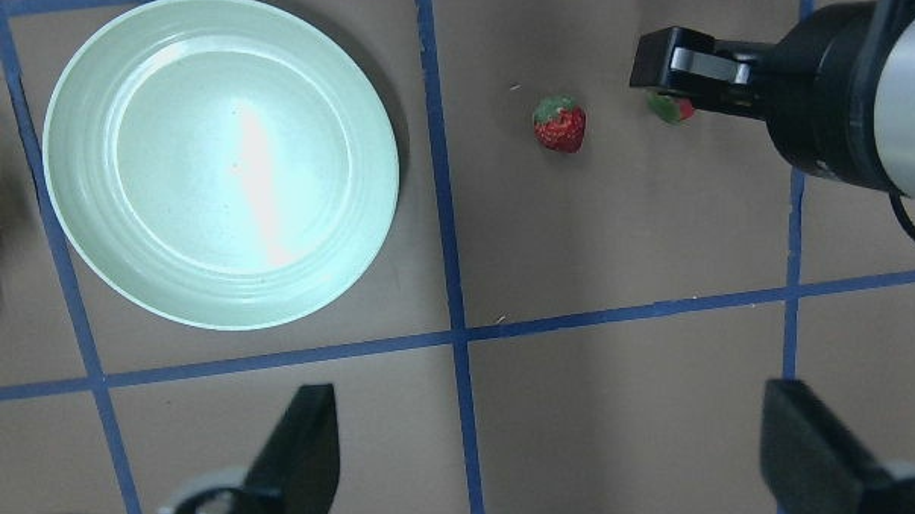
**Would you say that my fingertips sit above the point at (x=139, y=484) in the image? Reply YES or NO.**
YES

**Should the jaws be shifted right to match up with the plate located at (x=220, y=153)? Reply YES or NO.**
NO

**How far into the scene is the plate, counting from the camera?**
425 mm

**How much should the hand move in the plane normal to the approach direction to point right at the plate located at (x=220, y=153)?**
left: 183 mm, then up: 25 mm

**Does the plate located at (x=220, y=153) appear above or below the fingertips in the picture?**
above

